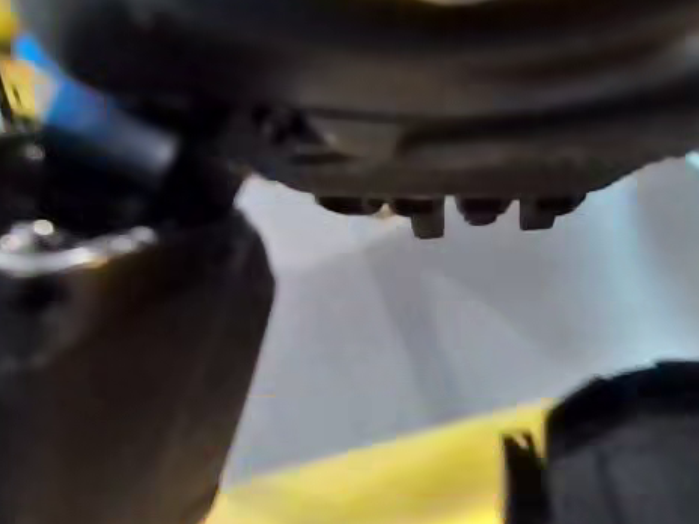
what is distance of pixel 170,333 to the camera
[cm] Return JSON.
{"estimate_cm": 6.4}
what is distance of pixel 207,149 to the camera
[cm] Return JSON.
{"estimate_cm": 6.4}
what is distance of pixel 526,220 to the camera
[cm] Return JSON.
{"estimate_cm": 10.3}
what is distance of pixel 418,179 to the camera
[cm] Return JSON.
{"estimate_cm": 6.8}
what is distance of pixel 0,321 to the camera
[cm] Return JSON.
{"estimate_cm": 4.9}
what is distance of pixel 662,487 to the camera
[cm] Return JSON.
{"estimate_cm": 17.9}
